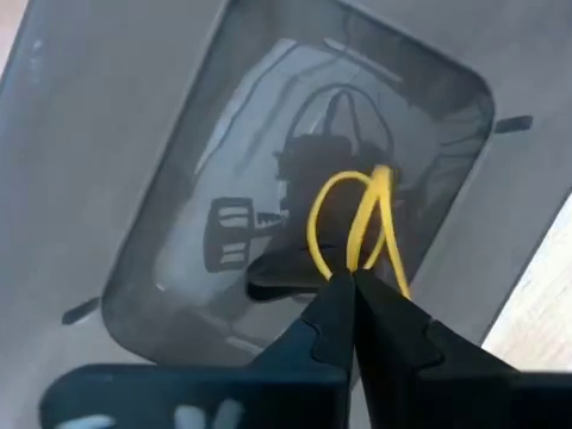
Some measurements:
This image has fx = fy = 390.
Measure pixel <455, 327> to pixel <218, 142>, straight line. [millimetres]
Close to 131 millimetres.
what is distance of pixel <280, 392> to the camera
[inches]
About 1.4 inches from the camera.
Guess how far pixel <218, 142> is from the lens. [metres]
It's roughly 0.162 metres from the lens.
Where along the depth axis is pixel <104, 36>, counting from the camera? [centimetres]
That's 16.1 centimetres.
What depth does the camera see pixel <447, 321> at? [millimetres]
Looks like 168 millimetres.
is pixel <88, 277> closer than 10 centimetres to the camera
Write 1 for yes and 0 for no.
0
